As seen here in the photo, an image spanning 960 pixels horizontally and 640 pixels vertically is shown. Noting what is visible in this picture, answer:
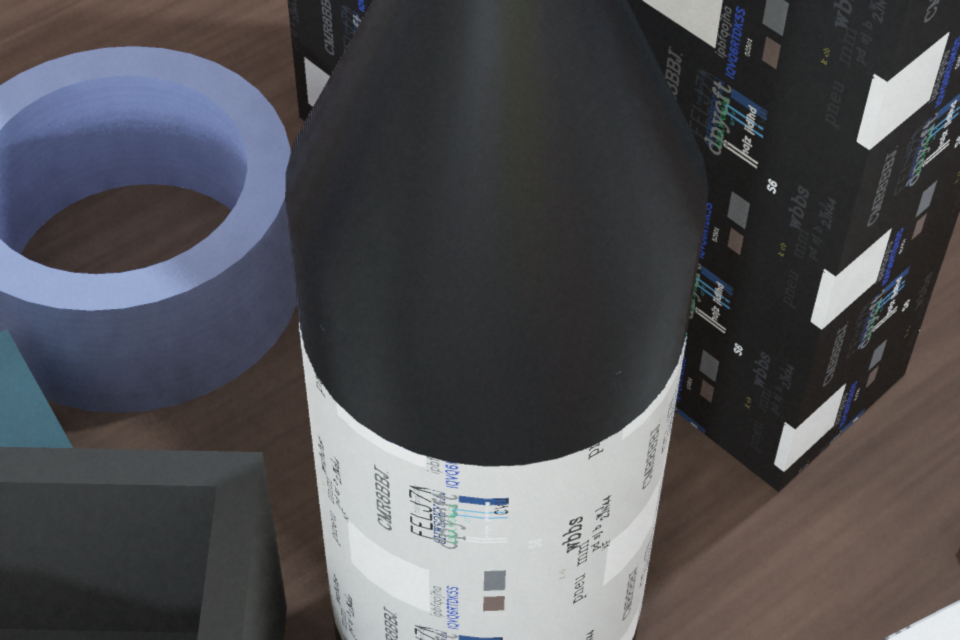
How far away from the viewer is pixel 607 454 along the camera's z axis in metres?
0.34

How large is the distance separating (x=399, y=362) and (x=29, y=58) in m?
0.34

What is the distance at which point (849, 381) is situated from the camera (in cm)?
48.6

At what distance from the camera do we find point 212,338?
503 mm

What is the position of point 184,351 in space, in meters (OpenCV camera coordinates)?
(-0.083, 0.009, 0.500)

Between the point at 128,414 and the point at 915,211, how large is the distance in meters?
0.23

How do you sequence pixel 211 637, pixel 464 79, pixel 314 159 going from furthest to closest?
1. pixel 211 637
2. pixel 314 159
3. pixel 464 79

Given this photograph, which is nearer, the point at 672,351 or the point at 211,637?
the point at 672,351

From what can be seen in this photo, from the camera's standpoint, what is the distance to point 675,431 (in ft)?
1.68

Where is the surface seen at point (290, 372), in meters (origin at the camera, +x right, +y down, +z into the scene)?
(-0.056, 0.015, 0.524)

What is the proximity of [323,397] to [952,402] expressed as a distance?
0.804 ft

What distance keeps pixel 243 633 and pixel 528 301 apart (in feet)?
0.44

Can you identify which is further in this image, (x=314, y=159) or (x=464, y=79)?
(x=314, y=159)

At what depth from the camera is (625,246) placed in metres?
0.30

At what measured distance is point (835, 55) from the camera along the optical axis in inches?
14.96

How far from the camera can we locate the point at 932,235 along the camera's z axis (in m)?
0.46

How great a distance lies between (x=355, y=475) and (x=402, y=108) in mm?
93

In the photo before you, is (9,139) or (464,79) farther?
(9,139)

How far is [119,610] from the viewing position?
460 mm

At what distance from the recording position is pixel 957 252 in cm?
55.5

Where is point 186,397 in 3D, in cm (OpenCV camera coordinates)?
(-8.5, 2.2, 51.6)

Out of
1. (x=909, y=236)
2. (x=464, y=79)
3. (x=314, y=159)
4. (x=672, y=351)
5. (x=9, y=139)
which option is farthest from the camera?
(x=9, y=139)
